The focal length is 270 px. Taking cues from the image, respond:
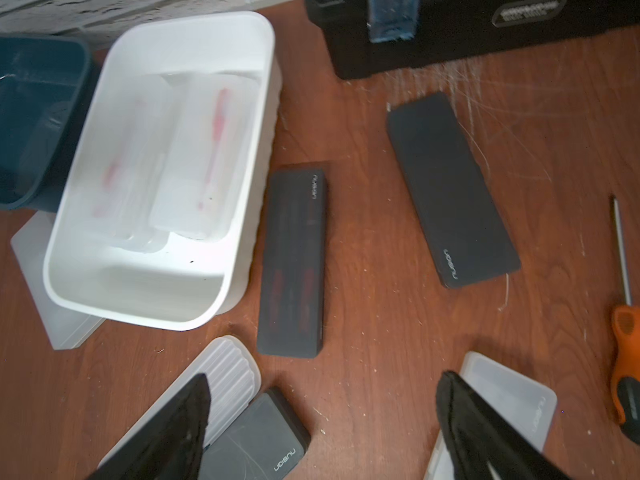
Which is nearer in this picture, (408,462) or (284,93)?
(408,462)

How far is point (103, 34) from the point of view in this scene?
1.629 ft

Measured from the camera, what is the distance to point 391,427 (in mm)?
271

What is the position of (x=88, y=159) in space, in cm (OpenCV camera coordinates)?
(-29.9, -9.7, 35.2)

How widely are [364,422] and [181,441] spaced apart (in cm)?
24.9

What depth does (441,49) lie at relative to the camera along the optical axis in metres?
0.299

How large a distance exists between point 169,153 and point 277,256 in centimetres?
18.4

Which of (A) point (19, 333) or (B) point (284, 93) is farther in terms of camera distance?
(A) point (19, 333)

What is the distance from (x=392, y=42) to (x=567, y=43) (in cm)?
20.5

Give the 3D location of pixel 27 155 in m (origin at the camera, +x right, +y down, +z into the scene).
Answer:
(-0.524, -0.142, 0.491)

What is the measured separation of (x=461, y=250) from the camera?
260 mm

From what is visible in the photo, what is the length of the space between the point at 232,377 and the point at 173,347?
0.327ft

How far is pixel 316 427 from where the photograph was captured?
286 mm

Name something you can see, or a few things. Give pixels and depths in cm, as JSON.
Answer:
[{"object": "orange-handled screwdriver", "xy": [637, 375], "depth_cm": 21.1}]

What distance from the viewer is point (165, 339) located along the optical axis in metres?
0.349

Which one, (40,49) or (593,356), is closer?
(593,356)

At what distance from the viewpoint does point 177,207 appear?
321 mm

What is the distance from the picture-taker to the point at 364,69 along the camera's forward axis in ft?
1.080
